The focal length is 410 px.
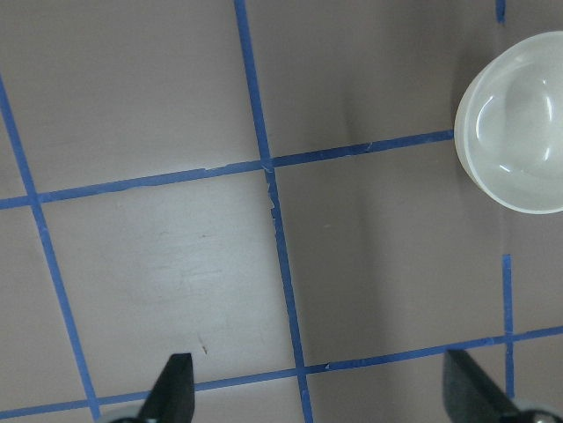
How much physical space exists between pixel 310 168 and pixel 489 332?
0.916 feet

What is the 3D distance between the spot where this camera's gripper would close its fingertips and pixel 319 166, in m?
0.276

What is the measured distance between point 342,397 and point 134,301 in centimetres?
26.1

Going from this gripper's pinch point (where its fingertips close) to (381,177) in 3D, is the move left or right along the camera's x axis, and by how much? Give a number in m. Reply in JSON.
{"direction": "right", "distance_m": 0.088}

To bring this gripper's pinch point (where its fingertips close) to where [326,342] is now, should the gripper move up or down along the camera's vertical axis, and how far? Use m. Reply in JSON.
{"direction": "down", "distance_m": 0.087}

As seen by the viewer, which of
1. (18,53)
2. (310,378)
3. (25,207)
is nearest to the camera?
(18,53)

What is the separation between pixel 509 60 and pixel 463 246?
18.9 centimetres

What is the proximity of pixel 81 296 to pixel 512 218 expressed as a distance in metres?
0.468

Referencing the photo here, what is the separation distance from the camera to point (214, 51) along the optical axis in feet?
1.268

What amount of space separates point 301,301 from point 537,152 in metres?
0.292

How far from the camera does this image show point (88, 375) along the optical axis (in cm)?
45.6

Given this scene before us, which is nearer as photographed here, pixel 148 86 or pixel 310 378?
pixel 148 86

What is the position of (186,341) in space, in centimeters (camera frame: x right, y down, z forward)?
(-10.8, 14.2, 45.1)

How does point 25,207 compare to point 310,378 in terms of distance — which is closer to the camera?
point 25,207

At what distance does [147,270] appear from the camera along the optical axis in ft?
1.415

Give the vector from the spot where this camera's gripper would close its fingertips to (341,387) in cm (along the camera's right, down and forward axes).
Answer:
(5.5, 14.4, 31.1)

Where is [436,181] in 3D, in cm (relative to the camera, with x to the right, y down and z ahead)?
(15.9, -3.2, 42.4)

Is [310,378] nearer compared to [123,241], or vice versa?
[123,241]

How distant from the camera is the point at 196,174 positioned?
0.411 meters

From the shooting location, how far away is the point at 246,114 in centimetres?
40.0

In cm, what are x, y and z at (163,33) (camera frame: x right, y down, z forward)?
(-11.3, -16.8, 38.1)

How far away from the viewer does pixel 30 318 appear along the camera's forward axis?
0.438 meters

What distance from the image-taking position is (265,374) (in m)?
0.464

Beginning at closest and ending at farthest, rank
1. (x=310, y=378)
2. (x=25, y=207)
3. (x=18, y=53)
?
1. (x=18, y=53)
2. (x=25, y=207)
3. (x=310, y=378)

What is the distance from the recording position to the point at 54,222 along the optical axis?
1.366 ft

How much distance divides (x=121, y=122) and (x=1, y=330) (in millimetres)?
265

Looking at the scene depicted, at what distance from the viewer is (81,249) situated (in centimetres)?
42.4
